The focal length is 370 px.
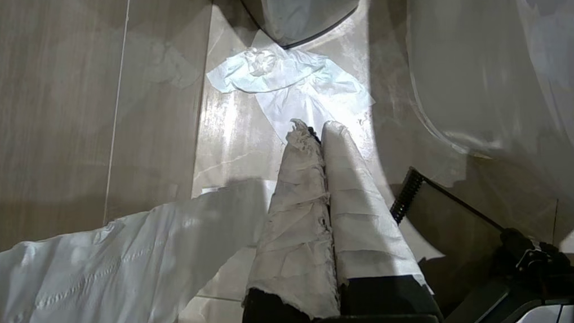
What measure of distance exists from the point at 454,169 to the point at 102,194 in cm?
49.6

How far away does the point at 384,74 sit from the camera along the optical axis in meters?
0.574

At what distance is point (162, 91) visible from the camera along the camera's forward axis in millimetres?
420

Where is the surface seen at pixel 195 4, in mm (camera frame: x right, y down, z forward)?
(-124, -214, 497)

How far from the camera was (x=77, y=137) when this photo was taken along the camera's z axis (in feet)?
0.883

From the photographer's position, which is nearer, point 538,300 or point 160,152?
point 538,300

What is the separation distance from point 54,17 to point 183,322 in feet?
1.631

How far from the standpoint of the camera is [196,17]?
0.510 meters

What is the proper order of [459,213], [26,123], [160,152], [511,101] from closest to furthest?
[26,123]
[511,101]
[160,152]
[459,213]

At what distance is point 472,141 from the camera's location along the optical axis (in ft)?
1.746

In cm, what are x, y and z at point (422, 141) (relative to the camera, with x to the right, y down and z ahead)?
(21.2, -3.2, 57.6)

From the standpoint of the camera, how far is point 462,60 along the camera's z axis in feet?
1.477

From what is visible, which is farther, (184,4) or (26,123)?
(184,4)

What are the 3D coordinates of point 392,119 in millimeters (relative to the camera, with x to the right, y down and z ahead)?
(166, -66, 575)

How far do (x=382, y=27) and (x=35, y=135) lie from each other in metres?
0.501

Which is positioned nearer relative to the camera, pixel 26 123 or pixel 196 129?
pixel 26 123

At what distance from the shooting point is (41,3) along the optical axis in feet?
0.703

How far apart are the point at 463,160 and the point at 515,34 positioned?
1.072 feet

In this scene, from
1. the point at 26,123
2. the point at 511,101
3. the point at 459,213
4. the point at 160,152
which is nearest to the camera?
the point at 26,123

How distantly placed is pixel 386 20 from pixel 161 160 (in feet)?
1.309

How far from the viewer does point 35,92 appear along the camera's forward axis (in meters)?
0.220

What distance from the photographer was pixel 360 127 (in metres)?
0.575

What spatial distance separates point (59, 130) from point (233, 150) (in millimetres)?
337
